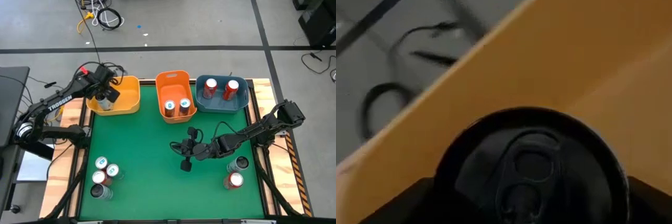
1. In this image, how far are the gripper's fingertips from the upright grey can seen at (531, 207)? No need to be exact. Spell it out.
Two centimetres.
